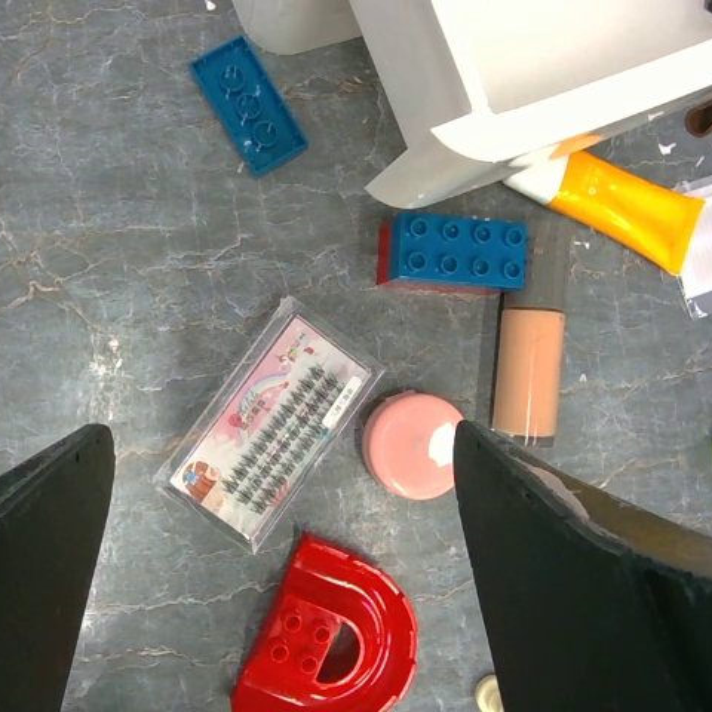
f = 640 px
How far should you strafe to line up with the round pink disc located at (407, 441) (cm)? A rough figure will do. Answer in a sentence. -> The TCP must translate sideways to align with the round pink disc located at (407, 441), by 6 centimetres to the right.
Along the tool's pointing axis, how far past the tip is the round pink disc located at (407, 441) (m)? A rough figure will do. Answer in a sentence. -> Along the gripper's pointing direction, the round pink disc located at (407, 441) lies ahead of the fingertips by 0.09 metres.
